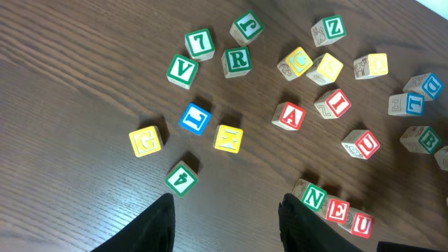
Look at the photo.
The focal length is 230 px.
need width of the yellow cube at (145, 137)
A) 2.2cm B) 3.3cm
B) 3.3cm
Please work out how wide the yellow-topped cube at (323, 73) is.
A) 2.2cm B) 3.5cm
B) 3.5cm
